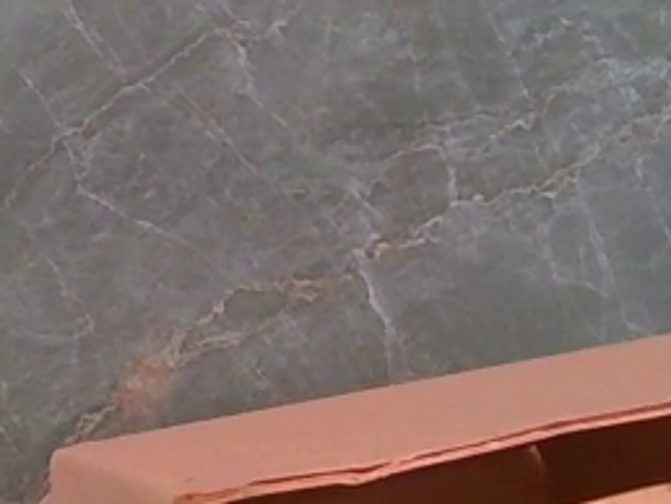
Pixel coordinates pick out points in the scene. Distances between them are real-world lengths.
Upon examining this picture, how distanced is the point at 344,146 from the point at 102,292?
0.073 meters

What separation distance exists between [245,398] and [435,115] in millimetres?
91

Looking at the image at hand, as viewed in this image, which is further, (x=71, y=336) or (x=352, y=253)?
(x=352, y=253)

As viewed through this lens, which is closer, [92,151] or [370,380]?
[92,151]

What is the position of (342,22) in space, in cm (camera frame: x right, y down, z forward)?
(0.1, -5.8, 26.4)

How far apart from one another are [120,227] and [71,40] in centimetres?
4.5

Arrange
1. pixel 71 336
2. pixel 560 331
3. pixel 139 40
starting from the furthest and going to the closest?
pixel 560 331, pixel 139 40, pixel 71 336

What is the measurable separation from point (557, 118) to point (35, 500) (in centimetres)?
17.1

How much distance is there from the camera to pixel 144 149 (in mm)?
232

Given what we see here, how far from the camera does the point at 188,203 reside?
0.768 ft

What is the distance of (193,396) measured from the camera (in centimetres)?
22.6

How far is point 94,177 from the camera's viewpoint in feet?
0.736

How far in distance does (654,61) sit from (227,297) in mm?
151

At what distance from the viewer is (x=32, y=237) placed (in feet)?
0.704

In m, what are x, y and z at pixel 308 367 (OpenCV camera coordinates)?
(-0.007, 0.027, 0.241)

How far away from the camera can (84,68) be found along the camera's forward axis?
0.749 ft

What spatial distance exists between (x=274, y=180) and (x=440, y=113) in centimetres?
5.2

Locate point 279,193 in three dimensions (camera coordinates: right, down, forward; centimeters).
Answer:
(-1.4, -1.4, 24.6)

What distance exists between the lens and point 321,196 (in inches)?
9.90

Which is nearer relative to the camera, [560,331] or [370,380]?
[370,380]

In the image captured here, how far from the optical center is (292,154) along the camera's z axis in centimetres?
25.0

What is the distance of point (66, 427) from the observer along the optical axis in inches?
8.29

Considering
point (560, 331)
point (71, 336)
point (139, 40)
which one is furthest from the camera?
point (560, 331)
